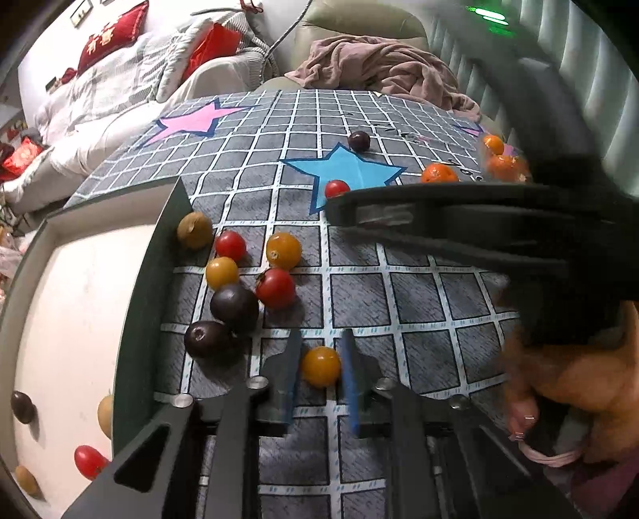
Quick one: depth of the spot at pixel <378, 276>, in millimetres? 157
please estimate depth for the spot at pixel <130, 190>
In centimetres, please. 16
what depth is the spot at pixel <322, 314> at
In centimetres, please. 14
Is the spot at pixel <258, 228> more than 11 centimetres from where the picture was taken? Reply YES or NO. YES
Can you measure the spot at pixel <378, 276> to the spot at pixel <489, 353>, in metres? 0.09
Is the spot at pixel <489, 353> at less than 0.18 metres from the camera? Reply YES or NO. YES
